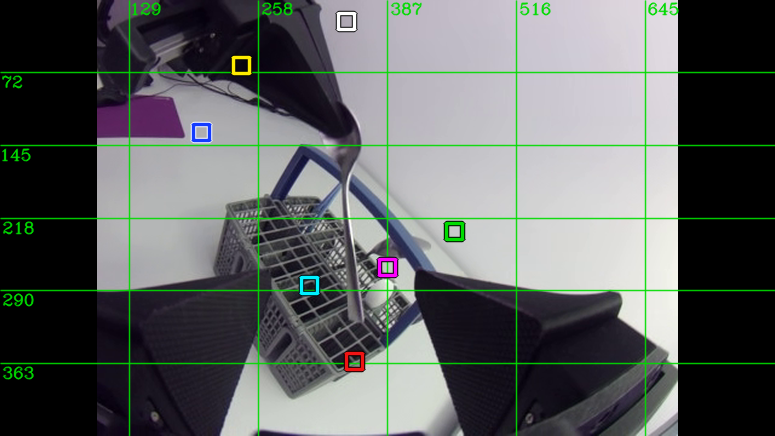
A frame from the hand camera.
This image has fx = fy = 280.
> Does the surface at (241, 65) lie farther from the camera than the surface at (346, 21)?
No.
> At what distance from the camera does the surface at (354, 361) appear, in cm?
22.2 cm.
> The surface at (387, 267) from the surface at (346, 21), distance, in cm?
93.3 cm.
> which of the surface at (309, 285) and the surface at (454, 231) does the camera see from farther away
The surface at (454, 231).
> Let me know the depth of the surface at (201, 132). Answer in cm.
53.5 cm.
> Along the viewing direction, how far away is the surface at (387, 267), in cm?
57.0 cm.
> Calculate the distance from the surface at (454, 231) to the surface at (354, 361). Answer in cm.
60.0 cm.
